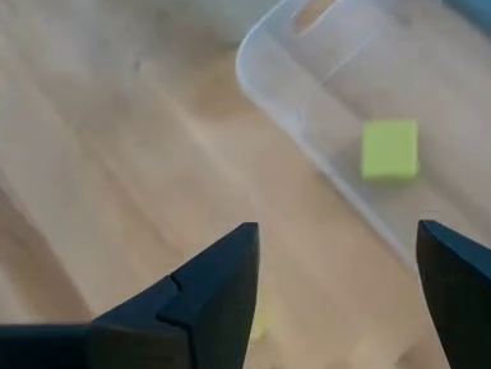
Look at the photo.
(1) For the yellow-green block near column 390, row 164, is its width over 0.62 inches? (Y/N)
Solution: Y
